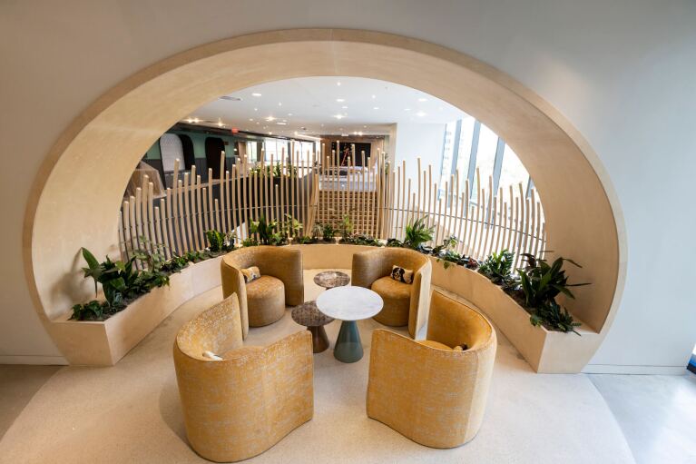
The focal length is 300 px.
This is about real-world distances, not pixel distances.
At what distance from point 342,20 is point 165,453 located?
3.71 m

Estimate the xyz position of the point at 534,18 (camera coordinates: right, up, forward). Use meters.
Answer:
(1.52, 1.73, 2.45)

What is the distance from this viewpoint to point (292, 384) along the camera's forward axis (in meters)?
2.41

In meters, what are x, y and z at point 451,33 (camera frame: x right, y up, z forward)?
(0.85, 1.63, 2.47)

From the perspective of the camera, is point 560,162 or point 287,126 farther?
point 287,126

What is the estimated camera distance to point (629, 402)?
3064 millimetres

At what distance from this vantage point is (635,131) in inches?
111

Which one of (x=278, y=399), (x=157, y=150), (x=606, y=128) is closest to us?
(x=278, y=399)

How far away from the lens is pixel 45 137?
2791mm

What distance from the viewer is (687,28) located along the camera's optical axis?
8.40ft

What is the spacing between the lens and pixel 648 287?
318cm

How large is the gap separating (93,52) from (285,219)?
401 cm

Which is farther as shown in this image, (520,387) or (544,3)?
(520,387)

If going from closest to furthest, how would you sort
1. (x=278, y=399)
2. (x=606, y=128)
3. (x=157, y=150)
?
(x=278, y=399), (x=606, y=128), (x=157, y=150)

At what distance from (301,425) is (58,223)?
10.5 ft

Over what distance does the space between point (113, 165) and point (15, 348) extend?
7.34ft

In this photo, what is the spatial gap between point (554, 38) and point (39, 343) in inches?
229

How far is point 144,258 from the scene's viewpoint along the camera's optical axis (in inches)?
161

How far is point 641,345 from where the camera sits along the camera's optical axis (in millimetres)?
3383

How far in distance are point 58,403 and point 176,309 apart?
1631mm

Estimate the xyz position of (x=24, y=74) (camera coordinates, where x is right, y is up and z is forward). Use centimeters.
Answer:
(-281, 137, 262)

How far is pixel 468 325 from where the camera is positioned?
8.86 feet

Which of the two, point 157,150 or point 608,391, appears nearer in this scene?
point 608,391
